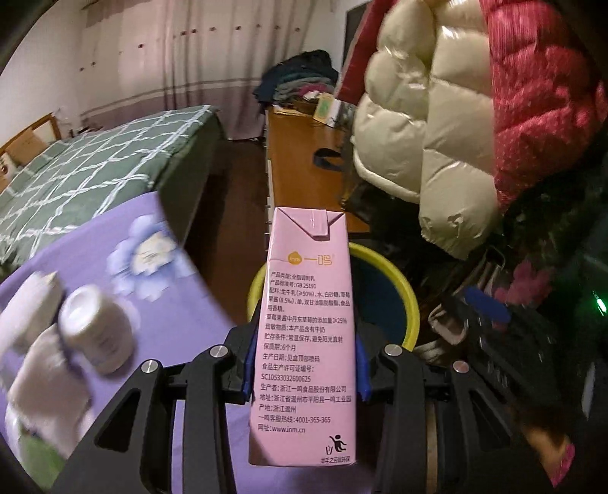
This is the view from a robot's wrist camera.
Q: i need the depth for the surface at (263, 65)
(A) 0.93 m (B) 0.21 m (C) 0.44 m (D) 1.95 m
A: D
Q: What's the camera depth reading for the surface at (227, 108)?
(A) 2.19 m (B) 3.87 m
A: A
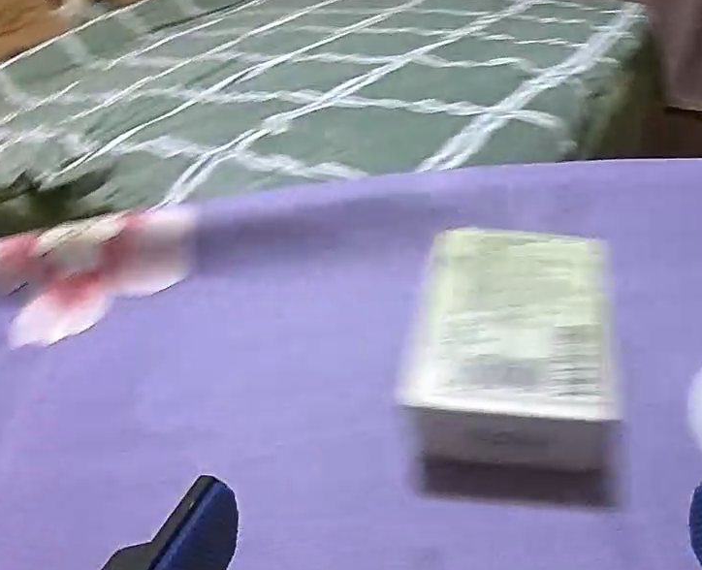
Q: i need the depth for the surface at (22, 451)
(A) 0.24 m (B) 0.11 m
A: A
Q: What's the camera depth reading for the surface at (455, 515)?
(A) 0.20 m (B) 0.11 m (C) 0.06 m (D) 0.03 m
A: A
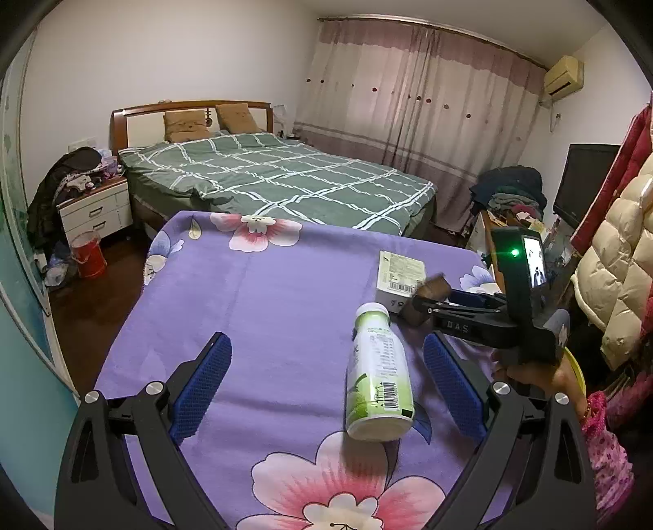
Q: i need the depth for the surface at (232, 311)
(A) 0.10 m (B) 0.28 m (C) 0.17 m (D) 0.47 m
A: B
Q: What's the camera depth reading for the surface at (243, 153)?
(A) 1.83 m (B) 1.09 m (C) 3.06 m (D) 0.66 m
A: A
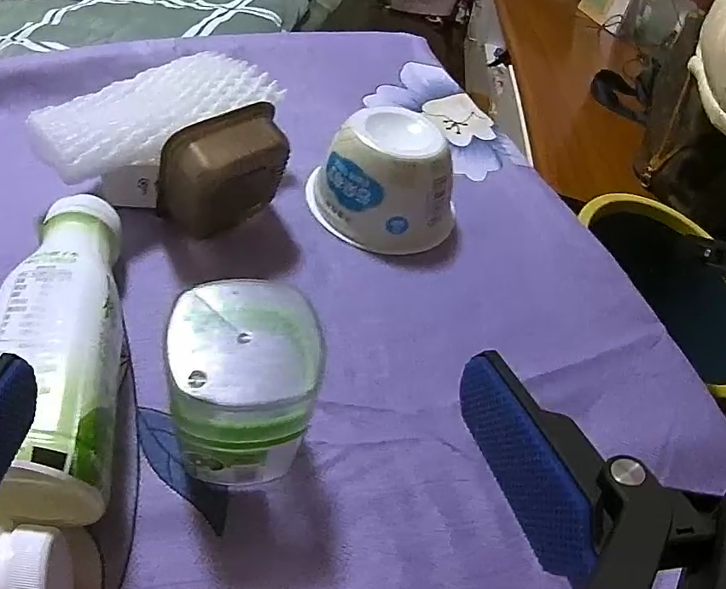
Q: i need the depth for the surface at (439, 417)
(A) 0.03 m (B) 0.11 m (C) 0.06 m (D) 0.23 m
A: D
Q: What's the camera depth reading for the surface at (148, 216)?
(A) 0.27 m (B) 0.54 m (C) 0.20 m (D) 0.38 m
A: A
